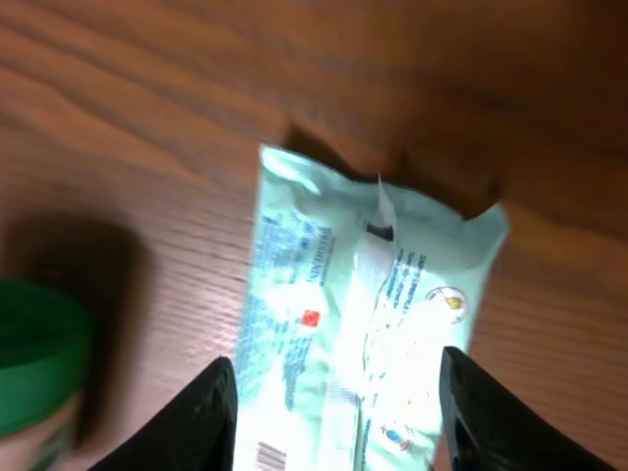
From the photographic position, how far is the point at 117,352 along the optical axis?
0.178m

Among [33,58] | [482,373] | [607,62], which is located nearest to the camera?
[482,373]

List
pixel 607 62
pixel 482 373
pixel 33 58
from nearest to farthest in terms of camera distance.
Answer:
pixel 482 373
pixel 607 62
pixel 33 58

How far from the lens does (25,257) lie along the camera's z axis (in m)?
0.176

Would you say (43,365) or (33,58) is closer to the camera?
(43,365)

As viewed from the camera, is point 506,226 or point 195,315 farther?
point 195,315

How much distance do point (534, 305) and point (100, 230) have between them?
0.167m

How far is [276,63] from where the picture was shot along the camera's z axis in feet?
0.485

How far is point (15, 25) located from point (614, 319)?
24.3cm

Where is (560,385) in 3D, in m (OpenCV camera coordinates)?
(0.091, 0.055, 0.153)

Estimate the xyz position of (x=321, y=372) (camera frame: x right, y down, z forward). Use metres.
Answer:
(0.003, 0.046, 0.143)

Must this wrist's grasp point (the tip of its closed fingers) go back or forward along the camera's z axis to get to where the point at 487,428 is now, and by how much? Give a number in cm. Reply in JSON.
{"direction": "back", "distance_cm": 2.9}

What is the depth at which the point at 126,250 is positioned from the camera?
169 mm

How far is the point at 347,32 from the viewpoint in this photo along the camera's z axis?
14.3cm

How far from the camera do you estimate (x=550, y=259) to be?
0.479ft

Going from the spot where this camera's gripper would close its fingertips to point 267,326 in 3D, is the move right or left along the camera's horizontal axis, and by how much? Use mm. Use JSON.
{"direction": "left", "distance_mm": 18}

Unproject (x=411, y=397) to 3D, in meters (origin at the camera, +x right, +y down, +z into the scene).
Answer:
(0.033, 0.054, 0.142)

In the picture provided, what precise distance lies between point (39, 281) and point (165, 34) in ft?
0.365

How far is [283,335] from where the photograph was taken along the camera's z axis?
0.467 ft

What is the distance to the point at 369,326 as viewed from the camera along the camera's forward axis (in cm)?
13.7

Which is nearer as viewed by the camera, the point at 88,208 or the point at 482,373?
the point at 482,373

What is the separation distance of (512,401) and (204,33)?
0.146 meters

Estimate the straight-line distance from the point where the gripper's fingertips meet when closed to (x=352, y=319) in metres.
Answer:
0.044

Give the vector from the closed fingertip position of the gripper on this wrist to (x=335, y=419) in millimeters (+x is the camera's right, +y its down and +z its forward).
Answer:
(5, 29, 51)

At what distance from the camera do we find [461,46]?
0.138m

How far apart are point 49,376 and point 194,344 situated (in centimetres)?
5.0

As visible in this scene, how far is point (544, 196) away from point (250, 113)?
0.107m
